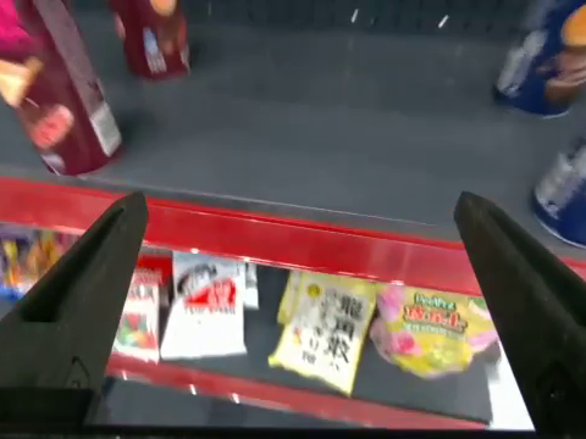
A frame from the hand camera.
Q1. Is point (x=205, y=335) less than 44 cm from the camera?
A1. no

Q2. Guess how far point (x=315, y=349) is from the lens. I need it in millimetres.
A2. 640 mm

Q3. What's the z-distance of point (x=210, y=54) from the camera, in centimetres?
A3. 44.7 cm

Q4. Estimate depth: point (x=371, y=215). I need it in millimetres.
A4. 291 mm

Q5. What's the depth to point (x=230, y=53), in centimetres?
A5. 44.9 cm

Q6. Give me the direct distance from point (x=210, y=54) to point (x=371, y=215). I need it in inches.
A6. 11.1 in

